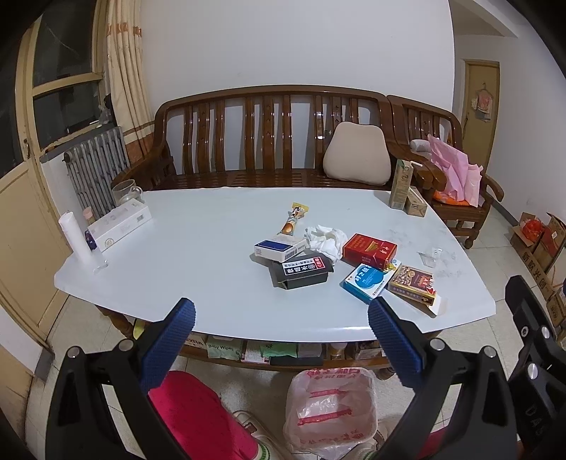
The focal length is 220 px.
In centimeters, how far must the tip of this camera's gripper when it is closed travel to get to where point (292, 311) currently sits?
20.1

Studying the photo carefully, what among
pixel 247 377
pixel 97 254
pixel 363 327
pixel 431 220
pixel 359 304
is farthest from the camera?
pixel 247 377

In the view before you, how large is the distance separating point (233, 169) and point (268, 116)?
45.8cm

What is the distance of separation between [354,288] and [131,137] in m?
1.512

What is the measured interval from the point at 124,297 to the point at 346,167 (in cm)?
121.2

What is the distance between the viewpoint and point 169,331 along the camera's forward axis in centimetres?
7.9

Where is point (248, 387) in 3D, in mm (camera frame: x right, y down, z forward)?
(-116, 523, 622)

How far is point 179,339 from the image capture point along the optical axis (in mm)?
88

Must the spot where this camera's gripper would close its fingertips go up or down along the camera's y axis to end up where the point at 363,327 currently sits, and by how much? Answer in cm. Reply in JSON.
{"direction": "down", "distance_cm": 9.7}

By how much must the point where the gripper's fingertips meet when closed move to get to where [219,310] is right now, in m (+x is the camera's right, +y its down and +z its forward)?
(-0.097, 0.078, 0.189)

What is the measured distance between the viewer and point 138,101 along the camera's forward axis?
101.1 centimetres

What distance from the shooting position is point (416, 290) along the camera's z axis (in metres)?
0.287

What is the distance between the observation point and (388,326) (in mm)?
83

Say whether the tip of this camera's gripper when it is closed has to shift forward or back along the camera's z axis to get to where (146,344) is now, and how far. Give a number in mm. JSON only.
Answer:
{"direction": "back", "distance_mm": 65}

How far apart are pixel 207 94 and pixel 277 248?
141.1cm

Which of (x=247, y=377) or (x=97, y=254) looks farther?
(x=247, y=377)

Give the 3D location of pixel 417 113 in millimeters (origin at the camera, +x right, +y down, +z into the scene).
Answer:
(1001, -912, 1162)

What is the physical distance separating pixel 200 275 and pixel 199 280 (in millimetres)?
12

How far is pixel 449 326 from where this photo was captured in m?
0.262

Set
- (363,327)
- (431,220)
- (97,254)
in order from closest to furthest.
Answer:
(363,327) < (97,254) < (431,220)

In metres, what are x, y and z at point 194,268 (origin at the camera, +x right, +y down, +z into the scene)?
(-0.167, 0.057, 0.390)

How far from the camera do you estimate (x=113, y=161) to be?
977 mm

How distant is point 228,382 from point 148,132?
61.58 inches

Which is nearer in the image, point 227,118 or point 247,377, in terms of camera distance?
point 247,377

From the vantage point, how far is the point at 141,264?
1.293 ft

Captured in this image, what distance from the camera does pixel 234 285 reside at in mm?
359

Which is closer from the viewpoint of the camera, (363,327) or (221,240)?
(363,327)
